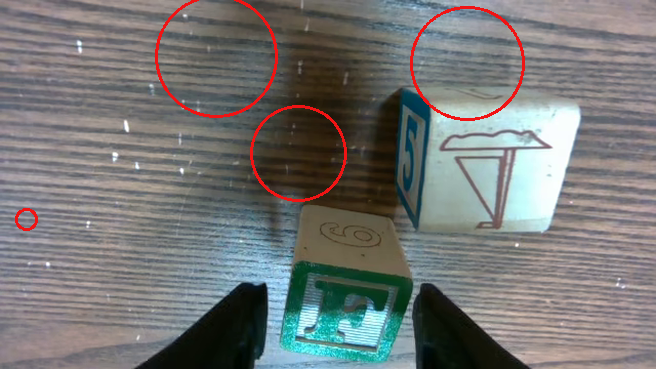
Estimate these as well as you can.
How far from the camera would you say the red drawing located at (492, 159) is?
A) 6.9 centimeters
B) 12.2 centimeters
A) 6.9 centimeters
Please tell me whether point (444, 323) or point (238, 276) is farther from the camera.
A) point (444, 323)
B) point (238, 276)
B) point (238, 276)
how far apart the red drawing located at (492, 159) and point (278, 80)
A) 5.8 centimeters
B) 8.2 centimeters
A) 5.8 centimeters
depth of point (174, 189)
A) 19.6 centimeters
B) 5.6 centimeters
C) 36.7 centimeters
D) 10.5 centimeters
D) 10.5 centimeters
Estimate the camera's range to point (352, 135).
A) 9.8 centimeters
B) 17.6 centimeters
A) 9.8 centimeters
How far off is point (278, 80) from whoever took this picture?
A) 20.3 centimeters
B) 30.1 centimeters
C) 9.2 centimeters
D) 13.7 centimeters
C) 9.2 centimeters
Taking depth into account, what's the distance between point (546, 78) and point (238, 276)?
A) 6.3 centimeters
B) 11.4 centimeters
B) 11.4 centimeters
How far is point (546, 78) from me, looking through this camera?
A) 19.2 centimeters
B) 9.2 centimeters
B) 9.2 centimeters
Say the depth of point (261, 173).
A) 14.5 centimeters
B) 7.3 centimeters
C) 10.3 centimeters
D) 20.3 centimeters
C) 10.3 centimeters
